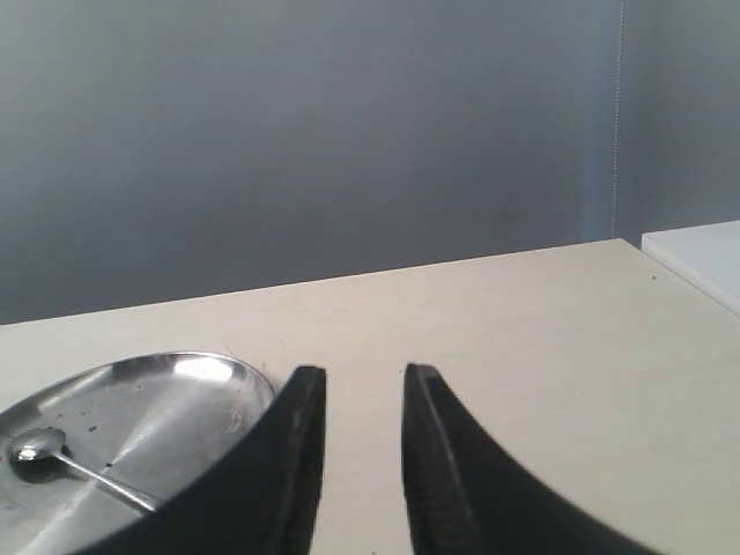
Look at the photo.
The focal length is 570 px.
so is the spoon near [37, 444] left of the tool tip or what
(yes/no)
yes

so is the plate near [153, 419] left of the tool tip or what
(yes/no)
yes

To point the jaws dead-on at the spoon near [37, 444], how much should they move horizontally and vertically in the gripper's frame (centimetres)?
Shift 25.6 cm left and 22.6 cm down.

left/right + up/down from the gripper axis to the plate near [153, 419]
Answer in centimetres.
It's 17.5 cm left and 22.4 cm down.

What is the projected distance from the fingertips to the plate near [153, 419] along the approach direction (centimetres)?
About 30.1 cm, forward only.

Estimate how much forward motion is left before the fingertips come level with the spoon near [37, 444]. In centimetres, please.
Around 27.3 cm forward.

